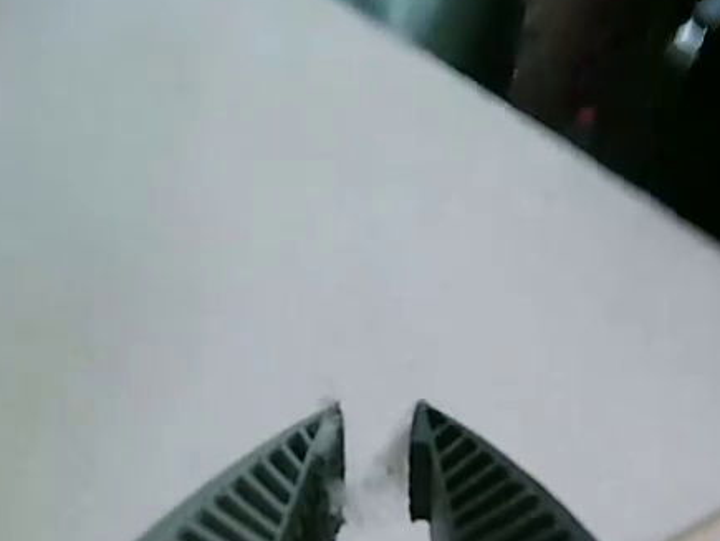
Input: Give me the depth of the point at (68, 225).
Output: 0.344 m.
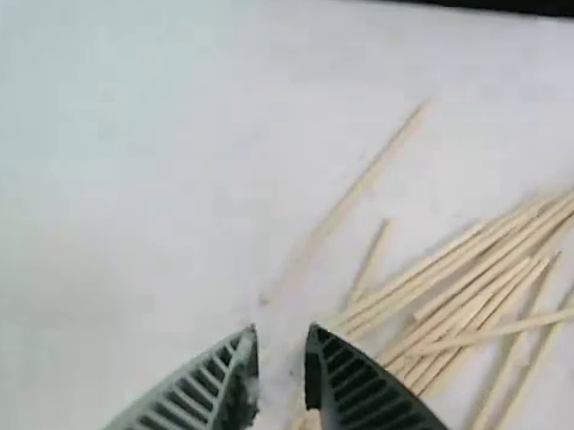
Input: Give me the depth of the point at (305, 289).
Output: 0.304 m.
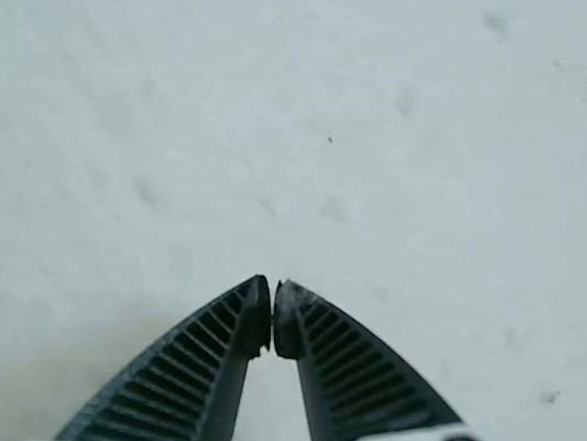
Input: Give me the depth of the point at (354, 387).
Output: 0.095 m.
